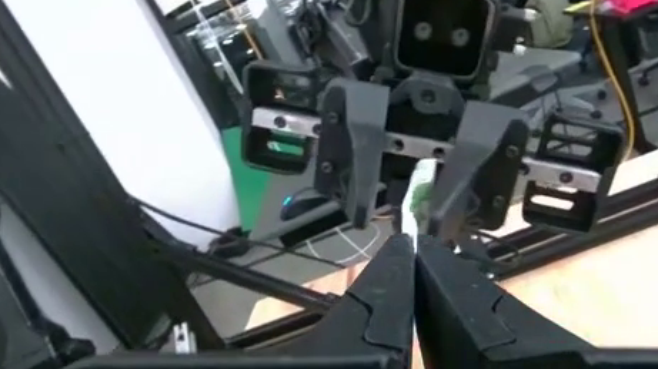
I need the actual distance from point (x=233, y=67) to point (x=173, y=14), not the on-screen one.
55 centimeters
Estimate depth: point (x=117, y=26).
314 centimeters
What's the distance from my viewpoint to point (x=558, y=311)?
51 centimeters
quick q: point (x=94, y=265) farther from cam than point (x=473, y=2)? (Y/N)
Y
